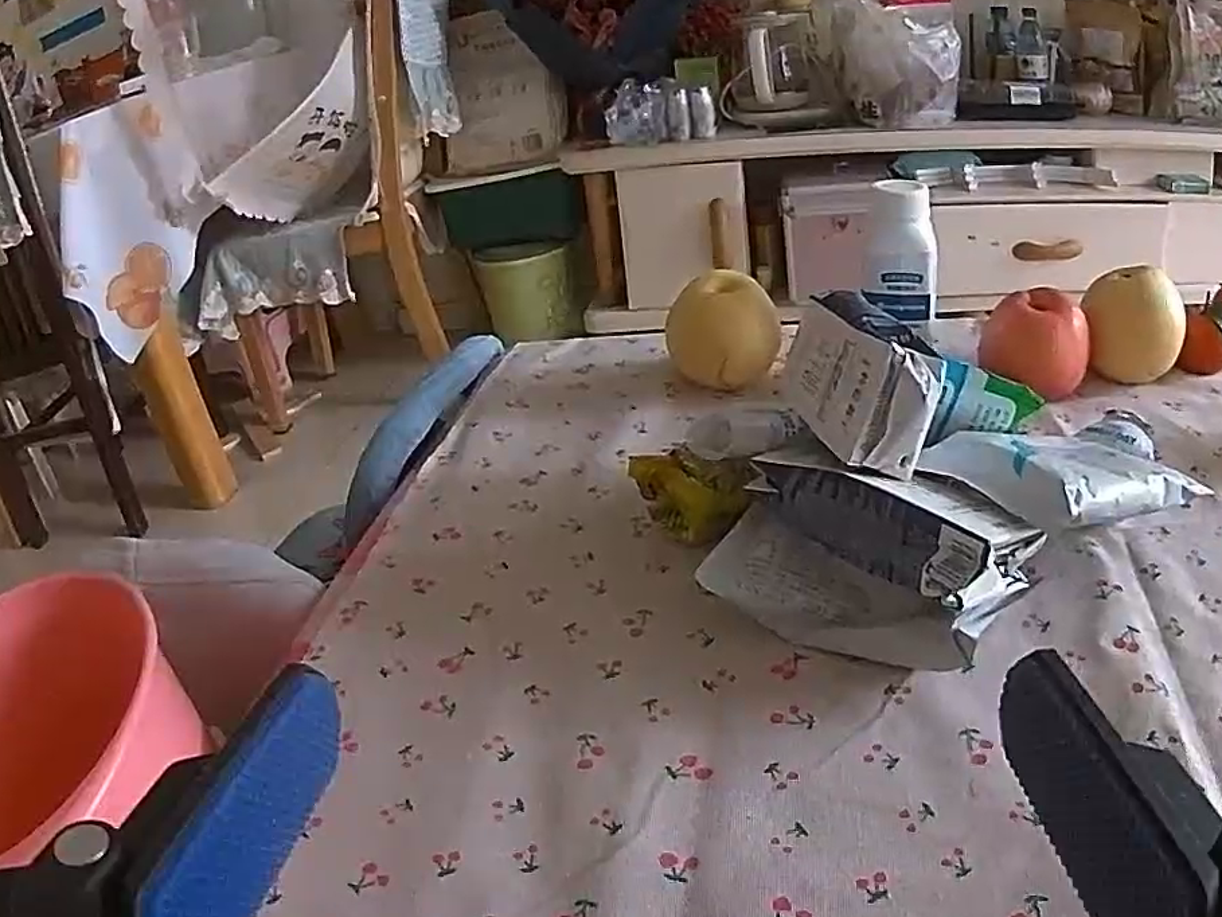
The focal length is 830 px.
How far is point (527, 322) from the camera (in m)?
1.732
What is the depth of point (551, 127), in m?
1.612
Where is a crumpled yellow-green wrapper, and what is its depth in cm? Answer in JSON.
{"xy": [688, 487], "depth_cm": 40.4}
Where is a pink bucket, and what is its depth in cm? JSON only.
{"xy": [10, 729], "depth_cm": 34.1}
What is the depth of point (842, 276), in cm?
152.6
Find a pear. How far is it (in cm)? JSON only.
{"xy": [722, 328], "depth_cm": 54.6}
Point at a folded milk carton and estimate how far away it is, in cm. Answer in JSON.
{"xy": [883, 393], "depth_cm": 33.1}
